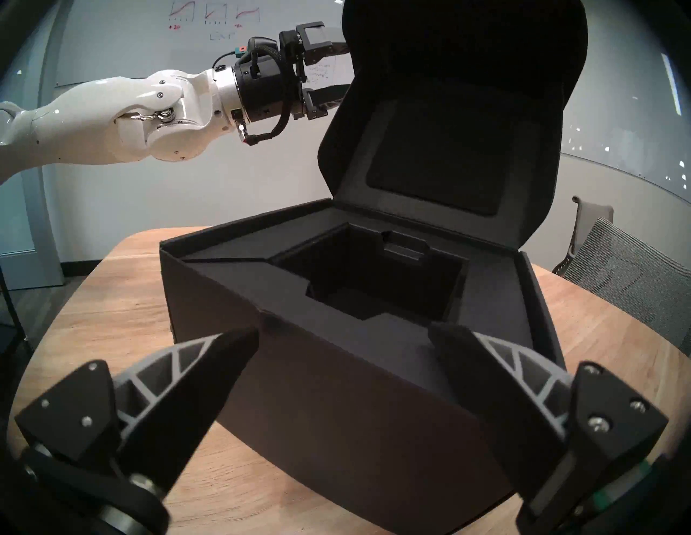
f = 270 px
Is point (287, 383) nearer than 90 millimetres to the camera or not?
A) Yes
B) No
B

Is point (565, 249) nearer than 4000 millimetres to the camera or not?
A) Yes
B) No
A

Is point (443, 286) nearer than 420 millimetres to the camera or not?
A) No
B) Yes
B

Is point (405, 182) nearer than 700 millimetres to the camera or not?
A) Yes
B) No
A

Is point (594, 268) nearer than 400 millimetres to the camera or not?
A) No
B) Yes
A

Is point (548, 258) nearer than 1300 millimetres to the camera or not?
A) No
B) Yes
A

